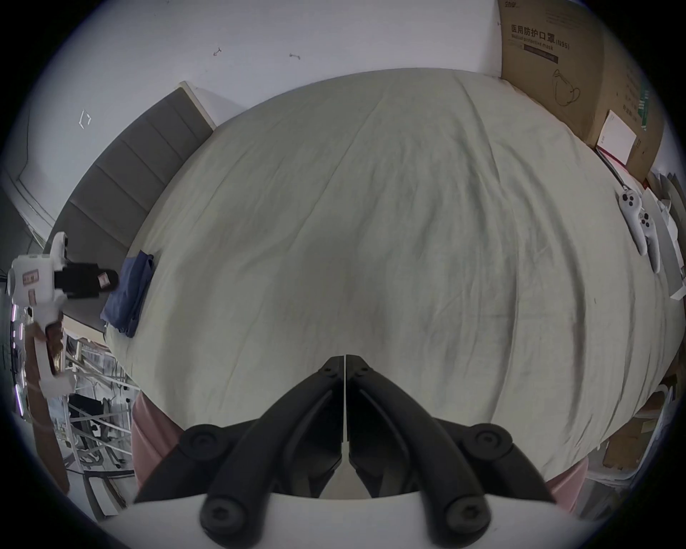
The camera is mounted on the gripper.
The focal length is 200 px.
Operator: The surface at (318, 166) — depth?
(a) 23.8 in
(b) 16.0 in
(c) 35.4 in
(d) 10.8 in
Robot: d
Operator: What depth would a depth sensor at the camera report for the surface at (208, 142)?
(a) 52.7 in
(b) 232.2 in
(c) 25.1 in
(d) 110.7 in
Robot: c
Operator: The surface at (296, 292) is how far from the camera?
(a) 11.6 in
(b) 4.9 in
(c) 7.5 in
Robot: c
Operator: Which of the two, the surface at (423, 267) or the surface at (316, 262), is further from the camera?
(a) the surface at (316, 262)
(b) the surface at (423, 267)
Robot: a
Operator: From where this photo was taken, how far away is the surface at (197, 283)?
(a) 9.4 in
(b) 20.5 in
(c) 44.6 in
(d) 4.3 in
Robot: a
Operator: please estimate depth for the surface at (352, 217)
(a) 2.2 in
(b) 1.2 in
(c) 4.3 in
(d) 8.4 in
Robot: d
